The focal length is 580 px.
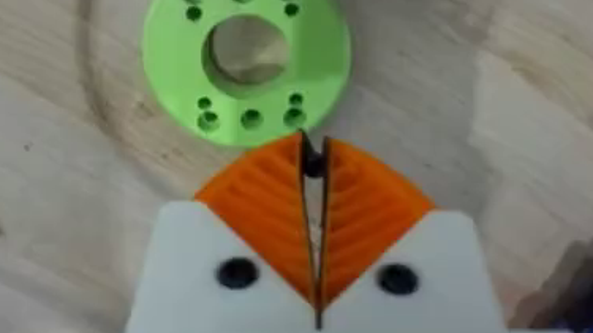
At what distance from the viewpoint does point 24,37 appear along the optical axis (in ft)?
0.841

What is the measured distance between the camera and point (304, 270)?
15.5 centimetres

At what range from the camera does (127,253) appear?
0.312m

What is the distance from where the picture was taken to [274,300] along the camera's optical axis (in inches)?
5.54

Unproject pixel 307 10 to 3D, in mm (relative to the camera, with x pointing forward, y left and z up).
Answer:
(232, -4, 64)

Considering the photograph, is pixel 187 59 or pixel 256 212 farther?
pixel 187 59

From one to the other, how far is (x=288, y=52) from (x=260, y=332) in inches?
5.38

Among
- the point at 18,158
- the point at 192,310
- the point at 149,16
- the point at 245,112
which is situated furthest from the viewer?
the point at 18,158

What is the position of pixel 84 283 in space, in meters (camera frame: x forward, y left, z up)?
(0.321, 0.115, -0.063)

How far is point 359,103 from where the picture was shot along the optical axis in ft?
0.894

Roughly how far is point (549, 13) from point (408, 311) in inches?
6.95

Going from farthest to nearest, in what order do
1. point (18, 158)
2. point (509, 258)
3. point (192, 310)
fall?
point (509, 258) → point (18, 158) → point (192, 310)

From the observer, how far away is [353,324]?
136 mm

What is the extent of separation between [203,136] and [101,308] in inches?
5.32

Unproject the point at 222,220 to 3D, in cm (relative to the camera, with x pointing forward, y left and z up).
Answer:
(16.6, 2.1, -1.5)

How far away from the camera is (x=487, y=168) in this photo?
11.39 inches

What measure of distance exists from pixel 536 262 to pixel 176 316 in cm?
24.0

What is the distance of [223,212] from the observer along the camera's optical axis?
0.169 m

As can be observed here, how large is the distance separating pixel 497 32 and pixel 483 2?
0.052 feet

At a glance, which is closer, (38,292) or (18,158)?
(18,158)

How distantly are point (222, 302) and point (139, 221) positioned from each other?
174mm

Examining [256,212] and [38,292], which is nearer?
[256,212]

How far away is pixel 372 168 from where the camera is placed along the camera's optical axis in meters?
0.180
